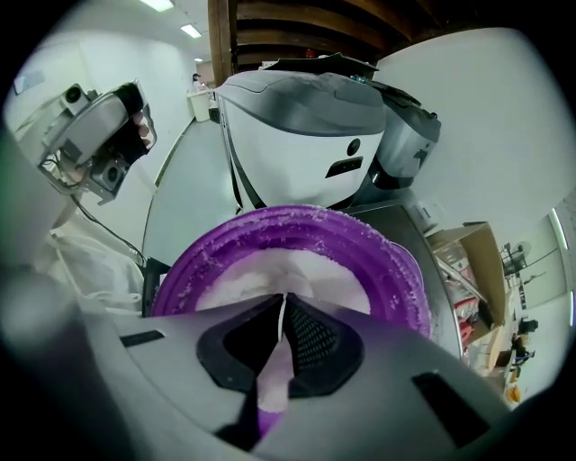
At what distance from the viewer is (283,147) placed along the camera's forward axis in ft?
0.92

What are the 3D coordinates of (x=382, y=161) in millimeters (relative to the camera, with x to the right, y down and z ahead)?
(531, -376, 632)

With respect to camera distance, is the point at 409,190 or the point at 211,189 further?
the point at 211,189

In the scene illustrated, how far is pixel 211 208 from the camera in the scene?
47.25 inches

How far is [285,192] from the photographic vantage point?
0.39 metres

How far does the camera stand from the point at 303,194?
1.328ft

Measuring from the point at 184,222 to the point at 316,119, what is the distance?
4.396ft

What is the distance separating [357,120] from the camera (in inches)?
10.29

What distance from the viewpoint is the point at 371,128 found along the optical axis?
29.6cm

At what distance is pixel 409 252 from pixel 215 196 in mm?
1493

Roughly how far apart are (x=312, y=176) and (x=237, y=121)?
10.18 inches

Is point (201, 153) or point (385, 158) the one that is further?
point (201, 153)

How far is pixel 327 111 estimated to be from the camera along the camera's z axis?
0.23m

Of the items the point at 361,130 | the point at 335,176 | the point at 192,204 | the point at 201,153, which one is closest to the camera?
the point at 361,130

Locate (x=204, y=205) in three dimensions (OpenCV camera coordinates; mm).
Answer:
(-813, -221, 1206)

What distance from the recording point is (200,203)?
1.21m

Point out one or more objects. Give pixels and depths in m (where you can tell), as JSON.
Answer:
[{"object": "scoop", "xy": [280, 320]}, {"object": "washer", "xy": [306, 127], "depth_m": 0.244}, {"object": "purple bowl", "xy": [400, 271]}]

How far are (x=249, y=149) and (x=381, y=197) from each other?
88.9cm
